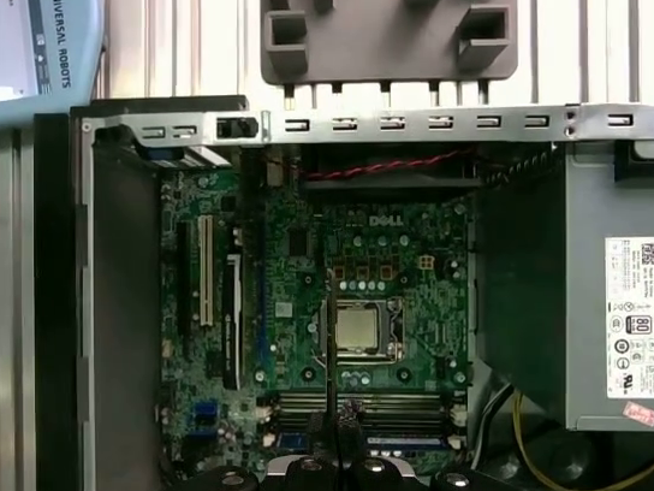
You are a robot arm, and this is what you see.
Distance of pixel (451,374) from the lens? Answer: 0.376 m
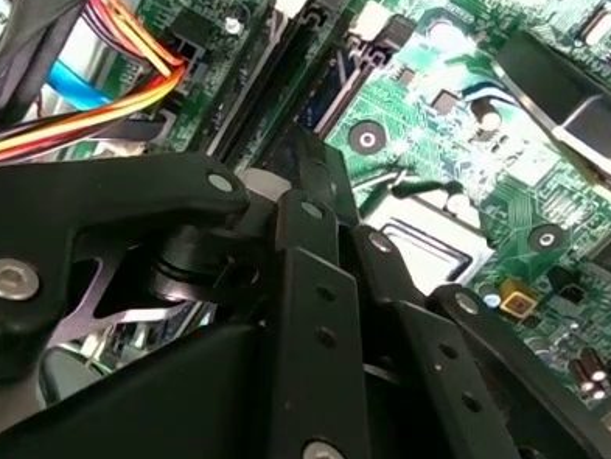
Distance of pixel (209,339) from the lens? Answer: 0.084 m
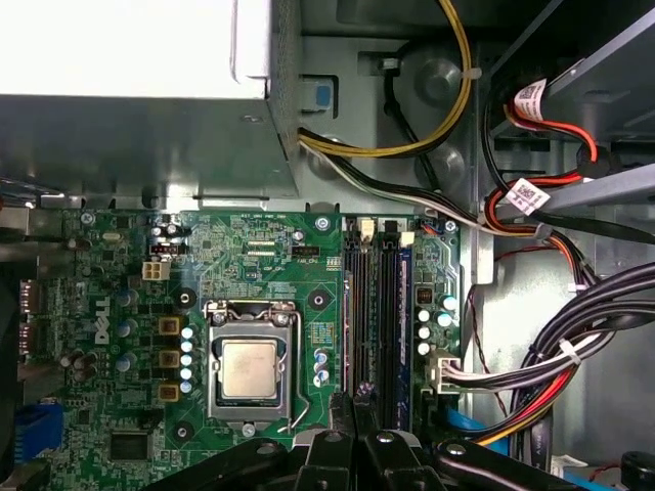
Distance of pixel (600,166) from the lens? Answer: 0.156 m
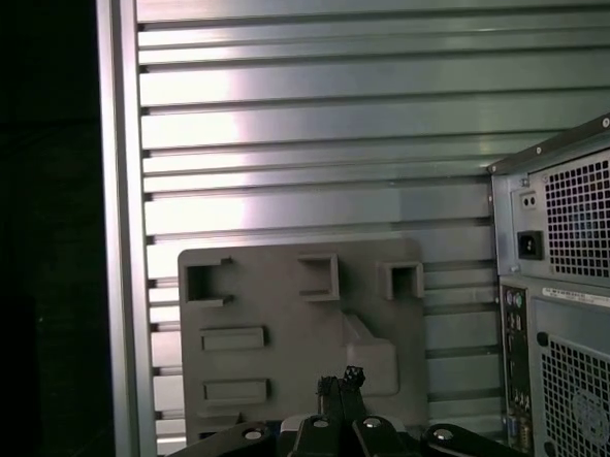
Distance of pixel (323,452) from the lens? Answer: 0.093 m
